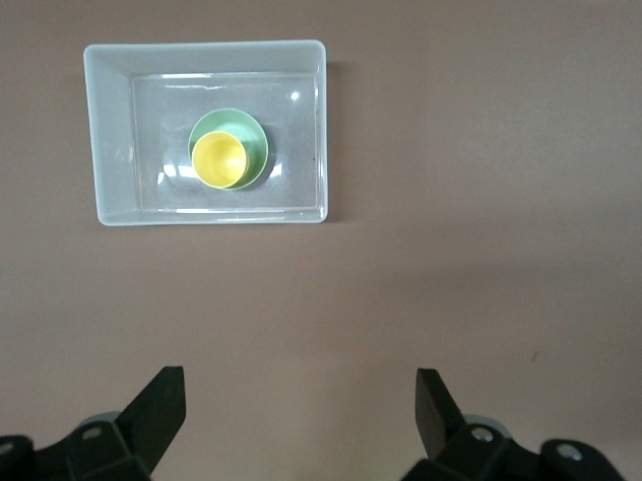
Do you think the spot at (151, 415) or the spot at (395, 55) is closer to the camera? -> The spot at (151, 415).
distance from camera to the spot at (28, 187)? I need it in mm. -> 640 mm.
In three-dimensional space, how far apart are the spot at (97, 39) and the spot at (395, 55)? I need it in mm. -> 464 mm.
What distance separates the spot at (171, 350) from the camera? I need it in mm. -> 672 mm.
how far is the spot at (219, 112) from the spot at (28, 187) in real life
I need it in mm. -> 339 mm.
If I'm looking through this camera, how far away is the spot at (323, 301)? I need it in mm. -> 658 mm.
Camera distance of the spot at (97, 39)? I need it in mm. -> 612 mm.
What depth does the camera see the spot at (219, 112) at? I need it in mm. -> 609 mm.
